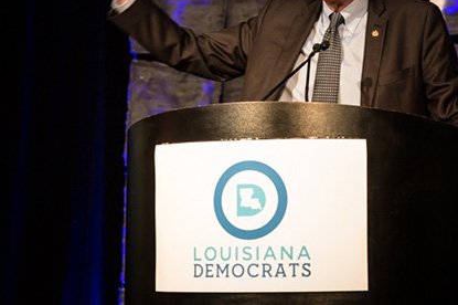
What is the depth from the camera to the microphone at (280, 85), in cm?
382.4
